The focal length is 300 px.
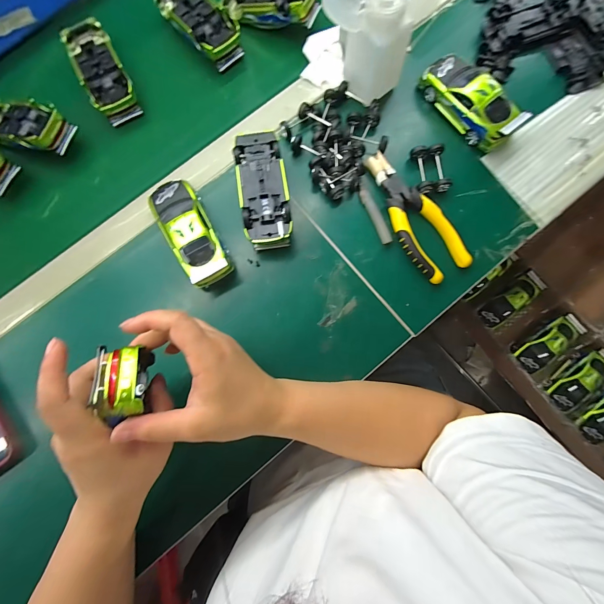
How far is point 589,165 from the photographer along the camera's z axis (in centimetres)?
36.2

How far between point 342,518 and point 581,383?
52.1 cm

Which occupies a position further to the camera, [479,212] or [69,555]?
[479,212]

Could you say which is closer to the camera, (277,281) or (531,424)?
(531,424)

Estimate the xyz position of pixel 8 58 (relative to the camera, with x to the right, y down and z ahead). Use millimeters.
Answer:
(-405, -336, 417)

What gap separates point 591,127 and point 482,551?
474 mm

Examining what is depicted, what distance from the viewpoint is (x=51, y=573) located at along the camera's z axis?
0.24 meters

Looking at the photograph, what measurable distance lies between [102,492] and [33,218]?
40.1 centimetres

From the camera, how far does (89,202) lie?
438 millimetres

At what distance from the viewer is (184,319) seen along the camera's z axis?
0.23 m

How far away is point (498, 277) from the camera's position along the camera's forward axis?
0.56 m

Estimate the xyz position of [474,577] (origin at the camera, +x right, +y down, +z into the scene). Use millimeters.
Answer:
(96, 154, 169)

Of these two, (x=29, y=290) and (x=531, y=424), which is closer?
(x=531, y=424)

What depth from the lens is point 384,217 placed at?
13.99 inches

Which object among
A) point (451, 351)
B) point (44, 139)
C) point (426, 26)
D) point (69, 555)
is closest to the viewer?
point (69, 555)

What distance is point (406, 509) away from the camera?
234 millimetres

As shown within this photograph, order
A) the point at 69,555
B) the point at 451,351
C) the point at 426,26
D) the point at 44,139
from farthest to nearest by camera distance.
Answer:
1. the point at 451,351
2. the point at 426,26
3. the point at 44,139
4. the point at 69,555

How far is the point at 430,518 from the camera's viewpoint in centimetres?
21.8

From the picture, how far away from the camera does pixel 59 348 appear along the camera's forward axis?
0.678ft

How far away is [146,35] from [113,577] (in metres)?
0.69

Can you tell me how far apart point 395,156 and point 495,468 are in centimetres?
34.4

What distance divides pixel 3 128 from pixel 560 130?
67.8 cm

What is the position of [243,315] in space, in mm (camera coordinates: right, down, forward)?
(-68, 15, 349)
